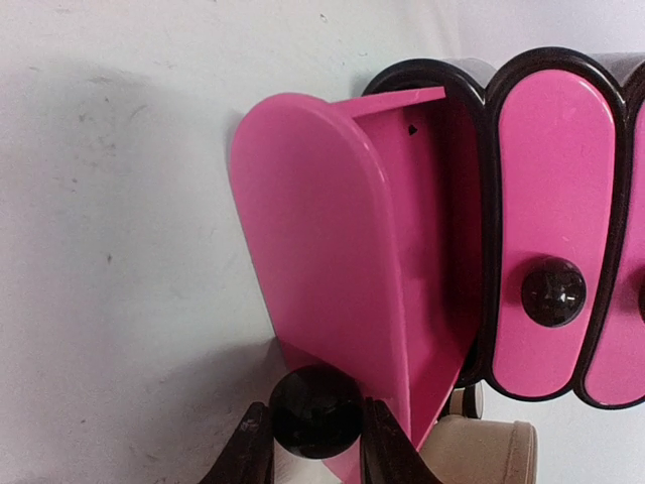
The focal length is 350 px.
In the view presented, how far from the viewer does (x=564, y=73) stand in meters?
0.10

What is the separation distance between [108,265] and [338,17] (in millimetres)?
145

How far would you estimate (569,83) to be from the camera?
0.10 metres

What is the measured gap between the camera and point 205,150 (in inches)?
3.40

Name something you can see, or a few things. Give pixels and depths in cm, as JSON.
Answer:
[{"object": "bottom pink drawer", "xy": [323, 252], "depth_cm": 8.2}]

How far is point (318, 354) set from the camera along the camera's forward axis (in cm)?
10.0

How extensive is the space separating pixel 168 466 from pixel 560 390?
20.7 centimetres

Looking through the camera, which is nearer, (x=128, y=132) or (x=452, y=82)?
(x=128, y=132)

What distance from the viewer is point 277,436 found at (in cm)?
8.2

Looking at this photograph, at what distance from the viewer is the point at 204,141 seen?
3.38 inches

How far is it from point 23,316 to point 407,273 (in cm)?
17.2

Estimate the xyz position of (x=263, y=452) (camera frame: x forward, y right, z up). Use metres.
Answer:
(0.068, -0.012, -0.047)

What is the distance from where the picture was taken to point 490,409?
17.75 inches

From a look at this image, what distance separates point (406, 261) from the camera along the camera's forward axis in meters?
0.18

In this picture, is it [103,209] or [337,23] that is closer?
[103,209]

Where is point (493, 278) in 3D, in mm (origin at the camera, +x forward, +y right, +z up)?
(155, 88, -18)

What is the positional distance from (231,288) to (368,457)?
0.06 m
